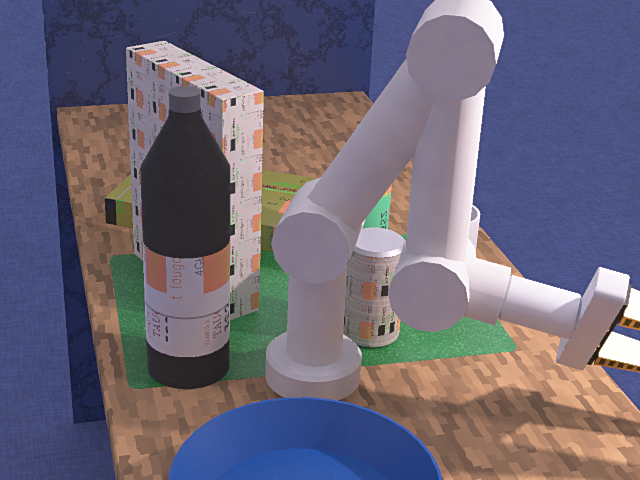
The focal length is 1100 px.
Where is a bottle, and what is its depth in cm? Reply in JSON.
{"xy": [186, 248], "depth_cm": 106.9}
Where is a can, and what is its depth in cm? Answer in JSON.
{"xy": [371, 289], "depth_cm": 119.0}
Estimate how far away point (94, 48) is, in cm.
180.9
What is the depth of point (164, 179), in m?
1.040
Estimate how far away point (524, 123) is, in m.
3.672
